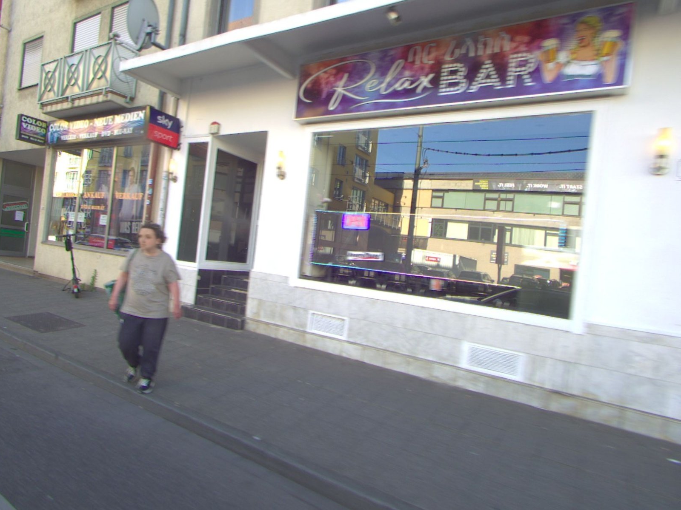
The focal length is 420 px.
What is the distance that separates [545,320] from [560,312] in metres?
0.17

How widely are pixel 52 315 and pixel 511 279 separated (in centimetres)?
702

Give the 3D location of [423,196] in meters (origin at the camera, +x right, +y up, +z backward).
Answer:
(2.10, 1.43, -10.76)

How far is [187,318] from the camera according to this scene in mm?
6953

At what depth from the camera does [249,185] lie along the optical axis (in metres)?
8.22

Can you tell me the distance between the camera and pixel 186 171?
760 centimetres

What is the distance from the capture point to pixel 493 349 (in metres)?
4.72

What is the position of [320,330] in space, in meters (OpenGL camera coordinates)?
(-0.28, -1.03, -5.89)

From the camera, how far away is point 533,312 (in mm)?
4565

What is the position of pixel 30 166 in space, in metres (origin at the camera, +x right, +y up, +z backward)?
(-10.35, 2.85, -13.72)

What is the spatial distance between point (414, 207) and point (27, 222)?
1277 centimetres

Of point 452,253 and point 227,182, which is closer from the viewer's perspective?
point 452,253

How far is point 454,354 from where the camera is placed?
4922 millimetres

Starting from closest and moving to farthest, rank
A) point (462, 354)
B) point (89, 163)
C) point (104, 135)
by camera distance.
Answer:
point (462, 354), point (104, 135), point (89, 163)

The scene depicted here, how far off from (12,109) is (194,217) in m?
8.62

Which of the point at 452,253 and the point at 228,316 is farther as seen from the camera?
the point at 228,316

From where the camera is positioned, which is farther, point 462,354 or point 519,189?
point 519,189

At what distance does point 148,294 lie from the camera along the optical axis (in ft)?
13.0

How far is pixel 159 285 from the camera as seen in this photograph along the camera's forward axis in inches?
159

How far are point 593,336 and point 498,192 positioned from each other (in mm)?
6533

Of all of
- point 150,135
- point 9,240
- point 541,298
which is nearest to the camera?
point 541,298

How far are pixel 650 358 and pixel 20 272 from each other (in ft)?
43.4

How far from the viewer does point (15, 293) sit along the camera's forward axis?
322 inches
